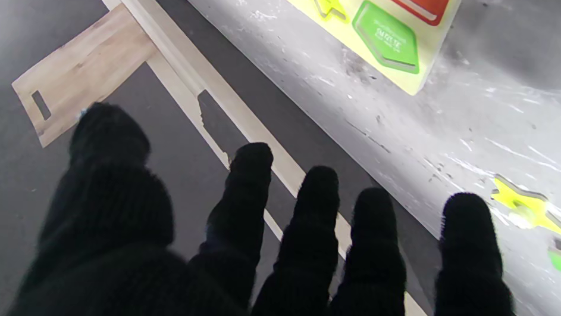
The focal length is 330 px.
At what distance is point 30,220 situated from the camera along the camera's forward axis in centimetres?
50.4

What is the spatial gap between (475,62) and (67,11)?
2.391ft

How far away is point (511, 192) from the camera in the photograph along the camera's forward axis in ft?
0.66

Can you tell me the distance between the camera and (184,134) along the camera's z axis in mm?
528

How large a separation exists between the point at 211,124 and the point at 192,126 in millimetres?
36

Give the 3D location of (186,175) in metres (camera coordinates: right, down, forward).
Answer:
(-0.151, 0.027, 0.513)

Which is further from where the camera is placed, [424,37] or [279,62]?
[279,62]

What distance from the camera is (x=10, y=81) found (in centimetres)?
56.9

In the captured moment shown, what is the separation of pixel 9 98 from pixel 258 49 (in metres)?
0.51

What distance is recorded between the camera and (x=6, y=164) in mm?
529

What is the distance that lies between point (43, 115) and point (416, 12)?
631 millimetres

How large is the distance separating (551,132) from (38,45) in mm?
764

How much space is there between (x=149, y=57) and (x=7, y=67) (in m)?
0.29

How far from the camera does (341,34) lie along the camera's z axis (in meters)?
0.21

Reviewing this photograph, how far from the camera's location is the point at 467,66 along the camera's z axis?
153 mm

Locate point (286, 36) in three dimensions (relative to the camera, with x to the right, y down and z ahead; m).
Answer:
(0.005, -0.109, 0.283)

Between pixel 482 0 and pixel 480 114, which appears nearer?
pixel 482 0

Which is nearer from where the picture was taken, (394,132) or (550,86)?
(550,86)

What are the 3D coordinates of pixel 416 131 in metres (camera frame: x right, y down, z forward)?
(0.095, -0.019, 0.236)

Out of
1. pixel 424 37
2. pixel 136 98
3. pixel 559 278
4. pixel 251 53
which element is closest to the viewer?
pixel 424 37

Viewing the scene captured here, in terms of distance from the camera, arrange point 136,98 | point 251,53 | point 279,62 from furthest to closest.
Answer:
point 136,98, point 251,53, point 279,62

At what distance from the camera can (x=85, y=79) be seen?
0.56 m

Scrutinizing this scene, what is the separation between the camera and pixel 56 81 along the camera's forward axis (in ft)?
1.85
